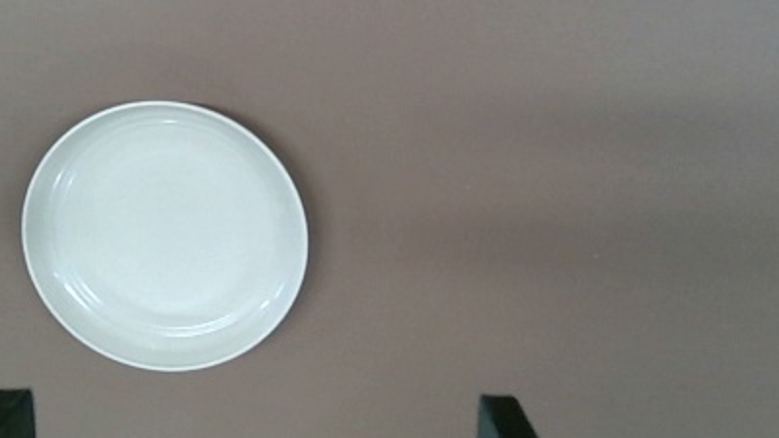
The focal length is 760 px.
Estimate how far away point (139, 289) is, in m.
0.55
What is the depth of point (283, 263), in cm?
53.3
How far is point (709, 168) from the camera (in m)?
0.53
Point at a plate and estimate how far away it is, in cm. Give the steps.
Position in the image: (162, 217)
Edge pixels: (22, 236), (306, 236)
Apparent size = 306 − 22 = 284 px
Real size ≈ 19.8 cm
Distance from the camera = focal length × real size / apparent size = 760 × 19.8 / 284 = 53.0 cm
